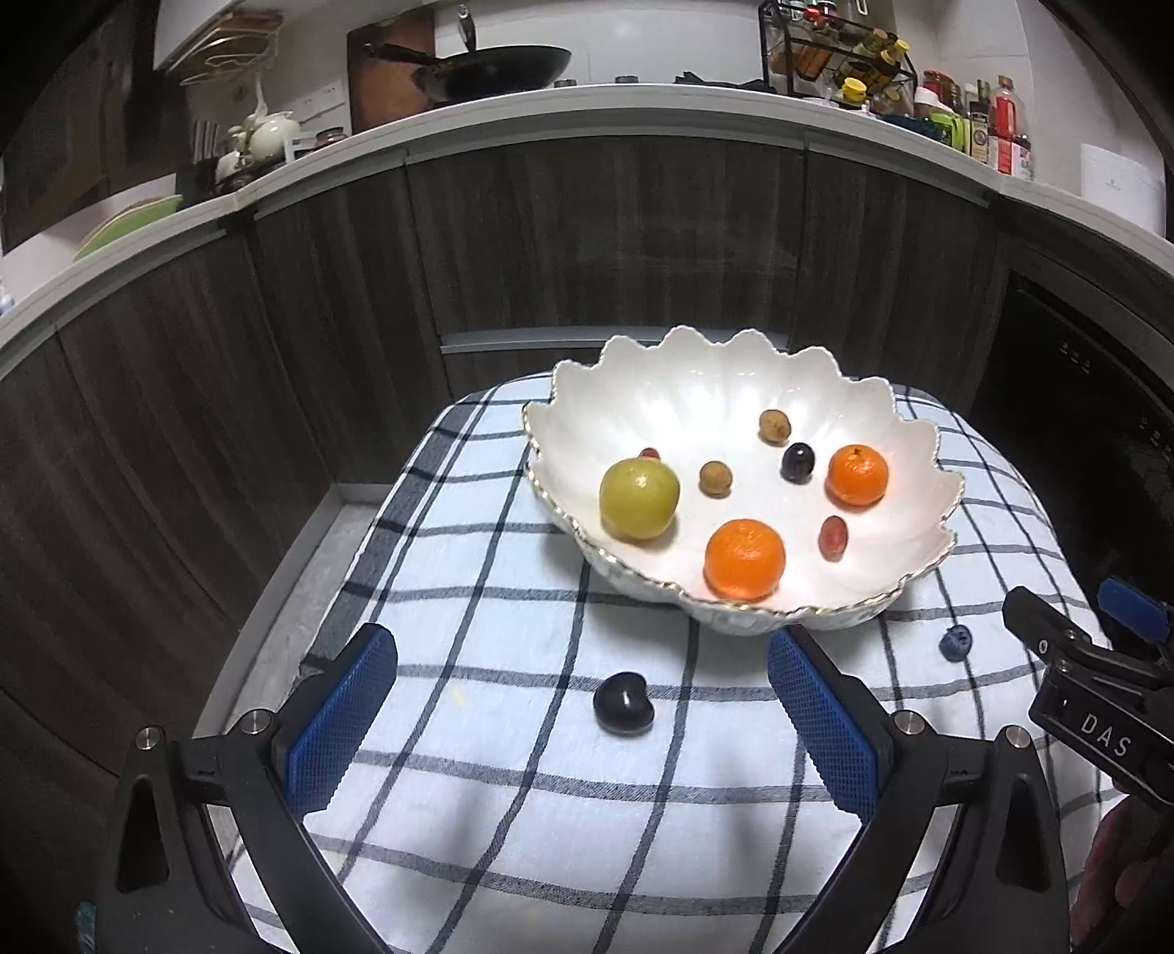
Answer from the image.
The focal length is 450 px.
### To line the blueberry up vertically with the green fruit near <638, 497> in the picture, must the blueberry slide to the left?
Yes

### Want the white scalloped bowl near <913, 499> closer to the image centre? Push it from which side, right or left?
Right

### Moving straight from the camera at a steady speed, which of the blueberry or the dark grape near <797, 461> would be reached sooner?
The blueberry

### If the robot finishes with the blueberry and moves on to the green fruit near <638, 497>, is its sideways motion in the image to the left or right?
Left

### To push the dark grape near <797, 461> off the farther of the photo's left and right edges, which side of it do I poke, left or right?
Right

